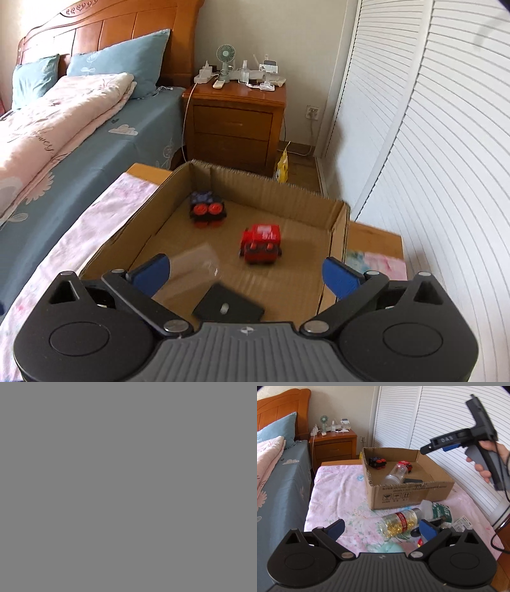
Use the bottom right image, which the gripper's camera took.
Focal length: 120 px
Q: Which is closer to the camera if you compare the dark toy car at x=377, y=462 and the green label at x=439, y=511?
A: That would be the green label.
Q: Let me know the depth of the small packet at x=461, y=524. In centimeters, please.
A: It's roughly 26.8 cm from the lens.
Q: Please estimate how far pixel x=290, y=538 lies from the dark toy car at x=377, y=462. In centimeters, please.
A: approx 36.5 cm
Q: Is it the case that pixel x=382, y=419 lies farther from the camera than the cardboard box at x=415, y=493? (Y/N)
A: Y
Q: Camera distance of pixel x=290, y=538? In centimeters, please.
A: About 6.4 cm from the camera.
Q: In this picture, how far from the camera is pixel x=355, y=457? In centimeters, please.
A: About 119.0 cm.
